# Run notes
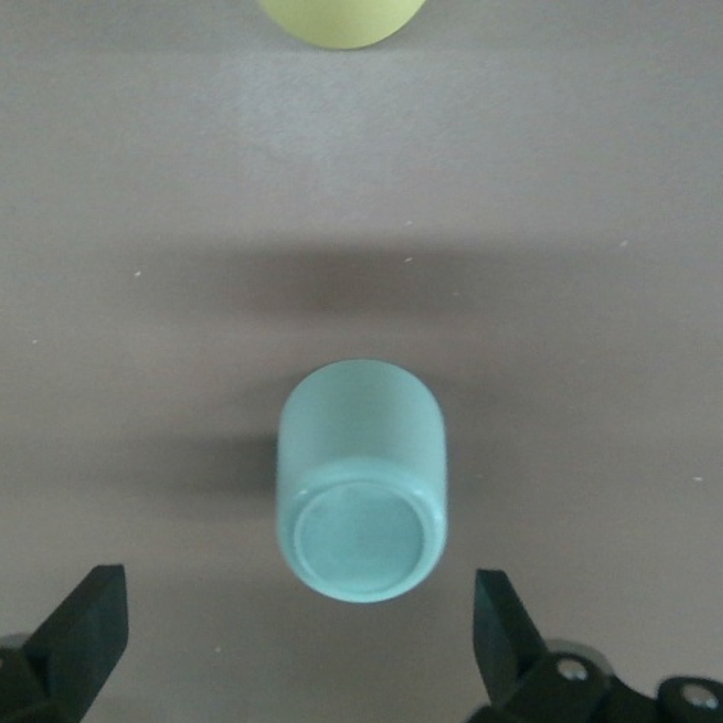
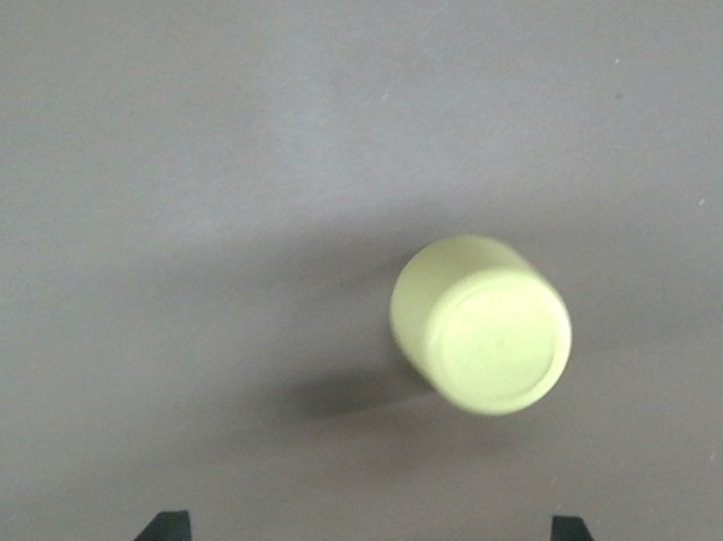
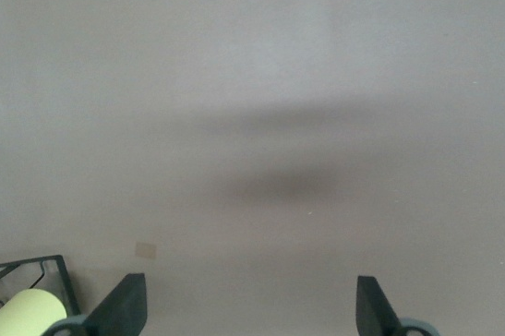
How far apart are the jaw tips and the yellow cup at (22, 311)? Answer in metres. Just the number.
0.401

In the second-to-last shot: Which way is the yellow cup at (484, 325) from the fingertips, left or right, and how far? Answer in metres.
right 0.036

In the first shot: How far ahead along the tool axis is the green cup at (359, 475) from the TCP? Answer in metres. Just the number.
0.026

